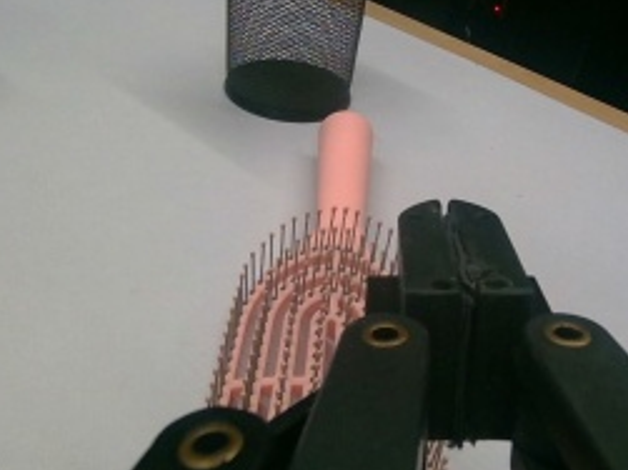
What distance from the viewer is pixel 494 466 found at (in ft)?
0.576

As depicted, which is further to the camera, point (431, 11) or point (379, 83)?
point (431, 11)

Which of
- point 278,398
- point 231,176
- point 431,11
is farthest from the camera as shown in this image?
point 431,11

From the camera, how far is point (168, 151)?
298 millimetres

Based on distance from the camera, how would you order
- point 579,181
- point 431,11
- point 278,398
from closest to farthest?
point 278,398
point 579,181
point 431,11

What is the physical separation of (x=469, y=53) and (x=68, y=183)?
15.61 inches

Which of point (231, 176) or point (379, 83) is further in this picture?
point (379, 83)

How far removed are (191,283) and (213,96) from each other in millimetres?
165

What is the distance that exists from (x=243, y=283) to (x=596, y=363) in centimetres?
17.8

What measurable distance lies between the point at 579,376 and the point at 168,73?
1.165 feet

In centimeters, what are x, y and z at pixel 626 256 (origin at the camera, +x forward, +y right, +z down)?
(26.6, 16.5, 1.2)

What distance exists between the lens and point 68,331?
206 mm

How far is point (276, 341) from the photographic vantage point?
19.3 cm

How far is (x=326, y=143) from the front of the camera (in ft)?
0.904

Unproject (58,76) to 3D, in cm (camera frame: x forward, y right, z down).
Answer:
(34.8, -15.1, -9.6)

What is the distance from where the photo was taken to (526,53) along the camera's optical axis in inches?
67.39

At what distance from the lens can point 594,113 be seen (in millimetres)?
455

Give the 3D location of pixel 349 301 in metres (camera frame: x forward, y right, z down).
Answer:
(0.203, 0.014, 0.024)

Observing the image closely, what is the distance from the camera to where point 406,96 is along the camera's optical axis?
387 mm

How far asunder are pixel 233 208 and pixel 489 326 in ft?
0.670

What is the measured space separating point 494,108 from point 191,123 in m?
0.217

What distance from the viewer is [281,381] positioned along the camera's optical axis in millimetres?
181

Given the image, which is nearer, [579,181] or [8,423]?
[8,423]
